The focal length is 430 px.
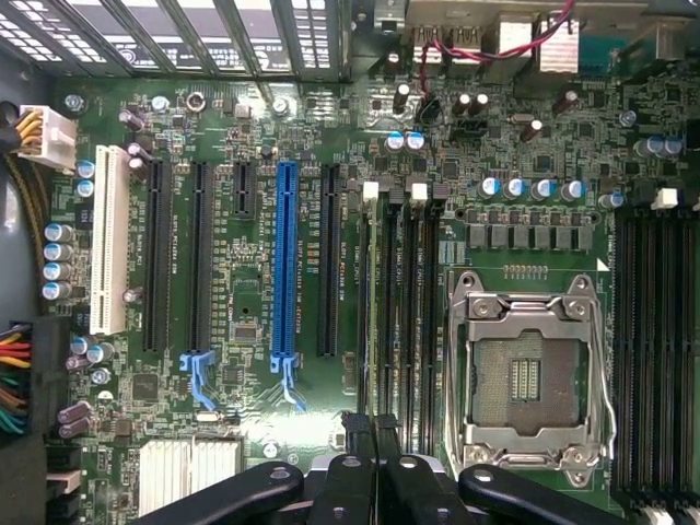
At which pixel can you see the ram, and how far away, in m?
[373, 306], 0.201 m

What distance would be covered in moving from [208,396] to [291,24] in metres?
0.17

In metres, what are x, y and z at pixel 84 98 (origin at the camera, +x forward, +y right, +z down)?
(0.208, -0.129, -0.082)

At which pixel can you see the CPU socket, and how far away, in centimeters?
[525,378], 20.6 centimeters

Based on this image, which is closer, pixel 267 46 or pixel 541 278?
pixel 267 46

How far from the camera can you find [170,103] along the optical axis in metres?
0.21

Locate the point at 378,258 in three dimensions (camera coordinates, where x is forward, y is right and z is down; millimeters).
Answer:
(207, 14, -4)

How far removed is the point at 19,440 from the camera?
17.3 centimetres

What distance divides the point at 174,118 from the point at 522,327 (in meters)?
0.20

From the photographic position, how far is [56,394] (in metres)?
0.19

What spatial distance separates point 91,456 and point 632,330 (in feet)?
0.88

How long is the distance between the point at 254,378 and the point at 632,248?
19.5 cm

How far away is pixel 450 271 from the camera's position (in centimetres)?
20.8

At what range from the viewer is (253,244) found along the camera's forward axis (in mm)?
208

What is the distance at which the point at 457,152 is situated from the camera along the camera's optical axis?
210 millimetres

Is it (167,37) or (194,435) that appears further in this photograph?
(194,435)

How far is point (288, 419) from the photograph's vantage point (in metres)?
0.21

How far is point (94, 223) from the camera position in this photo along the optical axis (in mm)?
193

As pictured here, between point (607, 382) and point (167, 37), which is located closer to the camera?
point (167, 37)
